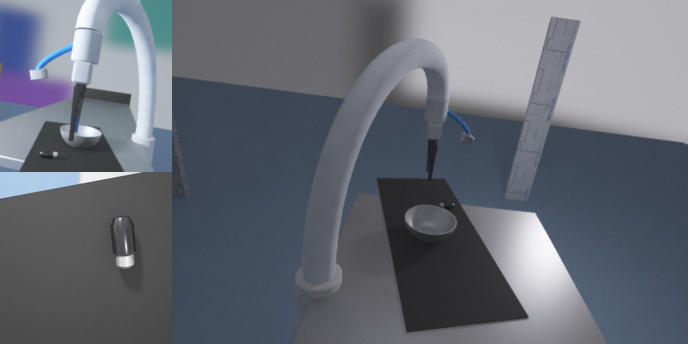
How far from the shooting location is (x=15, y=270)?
0.20 meters

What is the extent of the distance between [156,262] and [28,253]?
0.392 ft

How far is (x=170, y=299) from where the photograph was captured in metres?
0.23

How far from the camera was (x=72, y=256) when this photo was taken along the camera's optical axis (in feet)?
0.67

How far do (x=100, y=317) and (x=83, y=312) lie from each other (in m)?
0.02

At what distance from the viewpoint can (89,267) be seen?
0.21 metres

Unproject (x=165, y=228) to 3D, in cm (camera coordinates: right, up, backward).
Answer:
(7.2, 2.7, -20.8)

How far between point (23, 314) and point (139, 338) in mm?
122

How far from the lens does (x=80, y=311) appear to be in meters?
0.22

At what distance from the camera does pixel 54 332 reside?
0.727 ft

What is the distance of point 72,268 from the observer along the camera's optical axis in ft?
0.68

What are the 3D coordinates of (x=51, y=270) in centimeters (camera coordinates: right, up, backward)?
(-3.2, -1.1, -20.6)

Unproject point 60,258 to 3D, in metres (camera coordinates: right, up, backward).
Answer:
(-0.024, 0.000, -0.204)

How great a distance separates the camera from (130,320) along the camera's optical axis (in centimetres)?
22.7

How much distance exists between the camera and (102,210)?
0.649 ft
